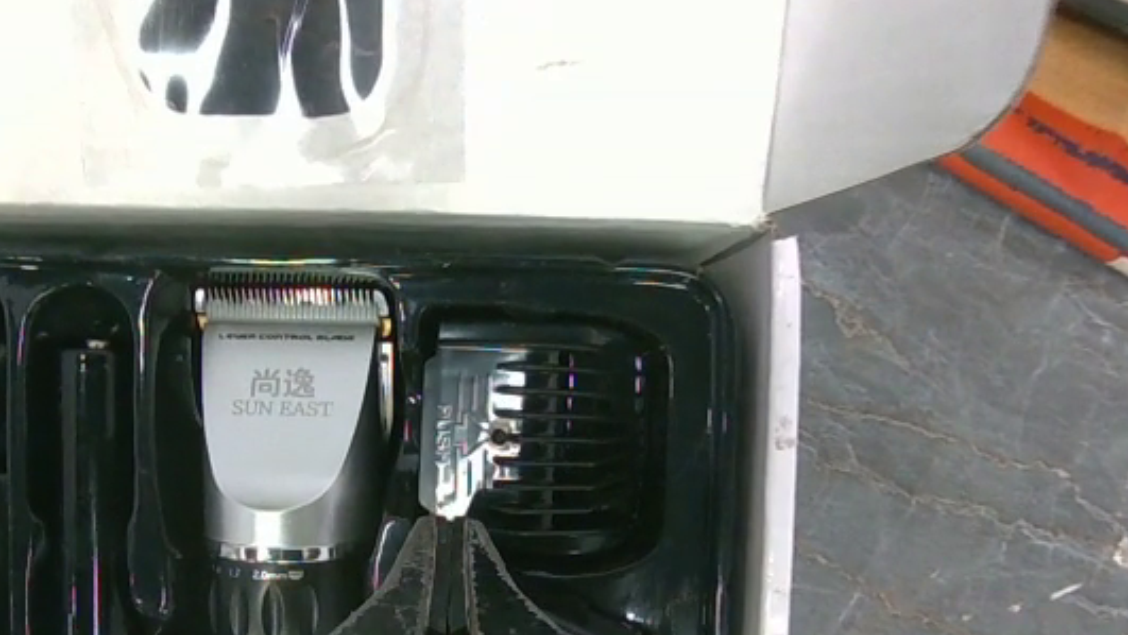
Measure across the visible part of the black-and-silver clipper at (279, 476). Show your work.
Actual size ≈ 3.7 cm
Edges: (207, 479), (383, 473)
Size in pixels = √((383 − 207)² + (479 − 473)²) = 176 px
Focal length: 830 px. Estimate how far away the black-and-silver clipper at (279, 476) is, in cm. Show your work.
Depth = focal length × actual size ÷ size in pixels = 830 × 3.7 ÷ 176 = 17.4 cm
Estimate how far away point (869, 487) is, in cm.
21.4
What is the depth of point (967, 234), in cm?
20.9
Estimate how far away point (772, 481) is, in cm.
15.5
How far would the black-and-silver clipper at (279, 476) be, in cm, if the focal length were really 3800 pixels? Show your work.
Depth = focal length × actual size ÷ size in pixels = 3800 × 3.7 ÷ 176 = 79.9 cm
